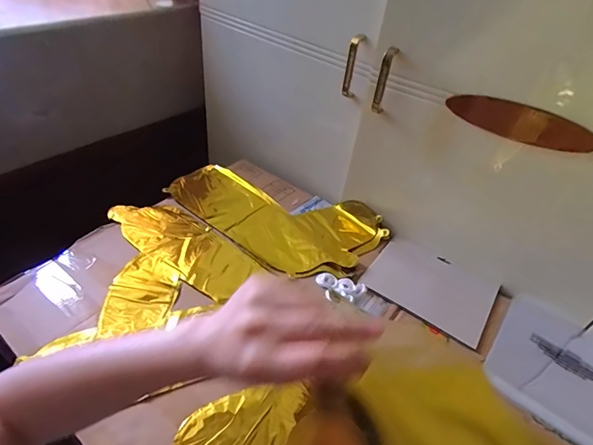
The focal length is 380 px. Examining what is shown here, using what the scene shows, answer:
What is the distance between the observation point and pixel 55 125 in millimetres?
867

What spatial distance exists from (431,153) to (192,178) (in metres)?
0.489

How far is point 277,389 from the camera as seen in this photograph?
485 mm

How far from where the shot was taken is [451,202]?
0.692m

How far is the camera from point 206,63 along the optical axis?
3.227 feet

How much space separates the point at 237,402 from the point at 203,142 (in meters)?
0.811

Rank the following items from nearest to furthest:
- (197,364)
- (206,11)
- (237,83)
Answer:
(197,364) → (206,11) → (237,83)

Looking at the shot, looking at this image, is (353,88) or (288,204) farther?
(288,204)

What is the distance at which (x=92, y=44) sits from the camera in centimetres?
73.9

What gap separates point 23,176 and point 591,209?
3.789 feet

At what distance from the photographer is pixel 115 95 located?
87.3 centimetres

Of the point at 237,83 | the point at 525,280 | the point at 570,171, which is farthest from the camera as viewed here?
the point at 237,83

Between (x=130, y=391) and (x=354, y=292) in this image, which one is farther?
(x=354, y=292)

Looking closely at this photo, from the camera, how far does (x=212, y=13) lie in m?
0.912

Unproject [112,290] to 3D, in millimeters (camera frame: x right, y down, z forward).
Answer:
(-282, 103, 573)

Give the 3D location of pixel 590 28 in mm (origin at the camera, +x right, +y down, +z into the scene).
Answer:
(427, -283, 574)

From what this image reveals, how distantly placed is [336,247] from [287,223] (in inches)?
4.26

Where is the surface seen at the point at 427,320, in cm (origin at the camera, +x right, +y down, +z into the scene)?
(20.8, 15.5, 61.6)

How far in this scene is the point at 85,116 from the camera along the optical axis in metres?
0.876

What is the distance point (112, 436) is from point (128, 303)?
0.189 m

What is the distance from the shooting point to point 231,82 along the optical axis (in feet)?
3.650

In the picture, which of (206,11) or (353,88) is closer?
(353,88)

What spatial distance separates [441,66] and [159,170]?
797mm
